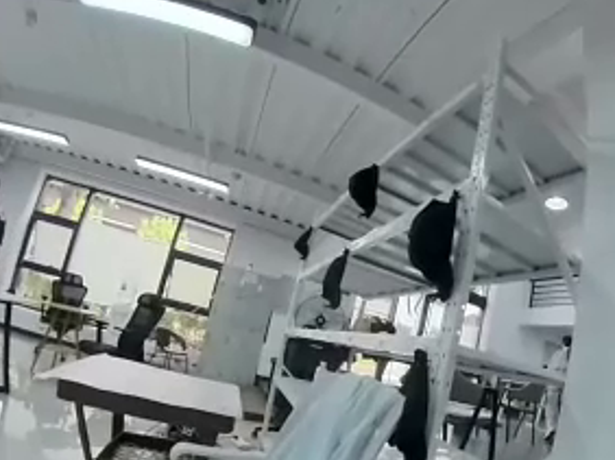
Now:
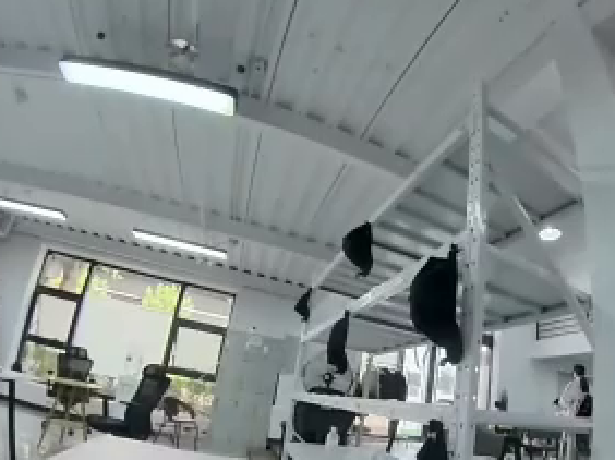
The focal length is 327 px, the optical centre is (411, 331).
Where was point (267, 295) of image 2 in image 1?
[265, 233]
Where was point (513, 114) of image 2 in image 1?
[531, 76]
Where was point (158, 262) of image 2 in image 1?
[158, 192]
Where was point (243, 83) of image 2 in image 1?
[262, 15]
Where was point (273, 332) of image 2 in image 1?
[269, 271]
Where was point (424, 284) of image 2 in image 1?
[422, 227]
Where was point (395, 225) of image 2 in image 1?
[403, 171]
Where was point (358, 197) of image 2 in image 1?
[368, 140]
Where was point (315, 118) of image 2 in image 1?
[332, 57]
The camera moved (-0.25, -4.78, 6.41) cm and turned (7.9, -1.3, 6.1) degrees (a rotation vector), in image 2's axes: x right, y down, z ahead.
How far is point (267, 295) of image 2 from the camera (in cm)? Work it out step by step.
Match in image 1: (265, 233)
Lens distortion: too large to triangulate
Depth ≈ 498.4 cm
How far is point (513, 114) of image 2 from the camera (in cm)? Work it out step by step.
Match in image 1: (531, 76)
Lens distortion: too large to triangulate
Depth ≈ 172.2 cm
